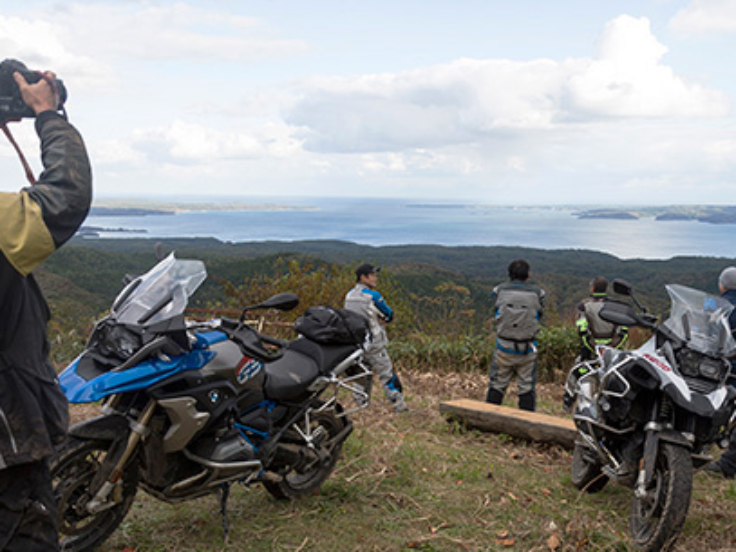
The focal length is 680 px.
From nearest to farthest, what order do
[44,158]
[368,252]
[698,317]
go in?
[44,158] < [698,317] < [368,252]

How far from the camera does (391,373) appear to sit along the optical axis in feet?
28.0

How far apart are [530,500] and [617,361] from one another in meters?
1.29

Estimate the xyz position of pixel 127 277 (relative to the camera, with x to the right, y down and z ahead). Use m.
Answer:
(-1.40, 0.02, 4.13)

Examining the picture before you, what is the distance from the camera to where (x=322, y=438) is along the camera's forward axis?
4.99 meters

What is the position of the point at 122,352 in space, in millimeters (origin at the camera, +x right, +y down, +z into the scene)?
(-1299, 410, 3730)

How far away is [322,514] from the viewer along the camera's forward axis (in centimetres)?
475

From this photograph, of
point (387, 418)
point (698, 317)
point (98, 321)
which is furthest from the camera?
point (387, 418)

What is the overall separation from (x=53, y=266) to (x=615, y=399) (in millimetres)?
40290

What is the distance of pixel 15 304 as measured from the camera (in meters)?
2.46

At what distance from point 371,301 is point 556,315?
5432 millimetres

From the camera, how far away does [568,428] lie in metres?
6.29

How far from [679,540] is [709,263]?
66985 millimetres

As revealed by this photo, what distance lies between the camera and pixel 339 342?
4927 mm

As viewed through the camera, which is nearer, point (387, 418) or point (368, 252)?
point (387, 418)

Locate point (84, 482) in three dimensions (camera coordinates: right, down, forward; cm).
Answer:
(-155, 114, 383)

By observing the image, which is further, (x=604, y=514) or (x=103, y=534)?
(x=604, y=514)

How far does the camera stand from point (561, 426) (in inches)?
251

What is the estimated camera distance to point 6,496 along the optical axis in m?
2.45

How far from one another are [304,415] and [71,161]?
8.65 ft

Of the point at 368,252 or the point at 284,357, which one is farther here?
the point at 368,252

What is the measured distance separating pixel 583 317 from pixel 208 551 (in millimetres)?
5814

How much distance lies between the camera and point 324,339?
4881mm
